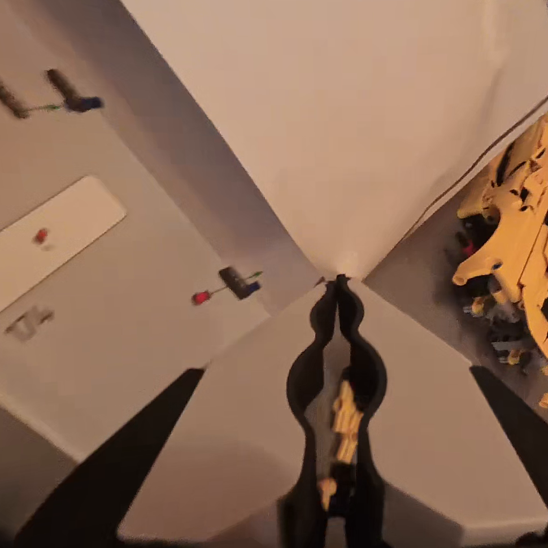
From where this photo was taken, how far away is the instruction booklet near (271, 17) (inches)? No need to be exact. 6
Find the distance between the tabletop near (412, 269) and the camera. Answer in inches. No need to be exact. 10
Estimate, in the real 3D scene, the distance from the tabletop near (412, 269) to the instruction booklet near (271, 17). Answer in inches. No need to be exact. 6
nearer the camera? the surface at (508, 100) or the surface at (52, 435) surface at (52, 435)
depth check: the surface at (236, 519) vs the surface at (299, 385), which is farther surface at (299, 385)
What's nearer the camera in this picture, the surface at (305, 238) or the surface at (78, 27)? surface at (305, 238)
